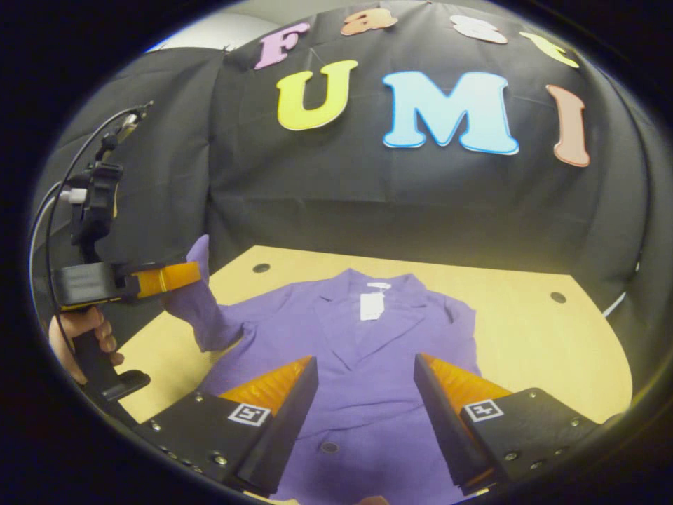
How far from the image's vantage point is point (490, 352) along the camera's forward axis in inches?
10.91

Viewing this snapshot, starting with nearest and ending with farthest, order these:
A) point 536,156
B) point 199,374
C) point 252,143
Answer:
1. point 199,374
2. point 536,156
3. point 252,143

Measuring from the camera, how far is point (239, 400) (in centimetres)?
7.9

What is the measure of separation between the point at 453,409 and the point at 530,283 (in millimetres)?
589

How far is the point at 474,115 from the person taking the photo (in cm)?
37.7

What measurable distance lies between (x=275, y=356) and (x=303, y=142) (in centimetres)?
65.3

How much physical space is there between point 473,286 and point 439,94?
56.9 cm

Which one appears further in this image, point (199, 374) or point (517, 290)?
point (517, 290)

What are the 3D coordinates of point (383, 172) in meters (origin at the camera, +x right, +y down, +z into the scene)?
(0.122, -0.246, 0.561)

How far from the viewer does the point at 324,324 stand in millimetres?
389

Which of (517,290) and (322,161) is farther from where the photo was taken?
(322,161)

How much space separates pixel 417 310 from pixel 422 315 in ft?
0.05

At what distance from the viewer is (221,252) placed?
934 mm

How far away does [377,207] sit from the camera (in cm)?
60.8

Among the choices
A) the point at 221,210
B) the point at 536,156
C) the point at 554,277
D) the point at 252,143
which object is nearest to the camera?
the point at 536,156

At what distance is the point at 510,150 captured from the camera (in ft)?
1.22

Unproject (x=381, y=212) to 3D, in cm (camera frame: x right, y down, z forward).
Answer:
(12.4, -12.8, 60.8)

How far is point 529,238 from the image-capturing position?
1.473 ft

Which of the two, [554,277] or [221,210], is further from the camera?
[221,210]

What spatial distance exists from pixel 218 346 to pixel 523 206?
2.521ft

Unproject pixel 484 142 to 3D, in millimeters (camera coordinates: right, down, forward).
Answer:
(348, -311, 398)

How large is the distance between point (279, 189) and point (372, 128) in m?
0.37

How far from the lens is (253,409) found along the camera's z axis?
0.219 feet
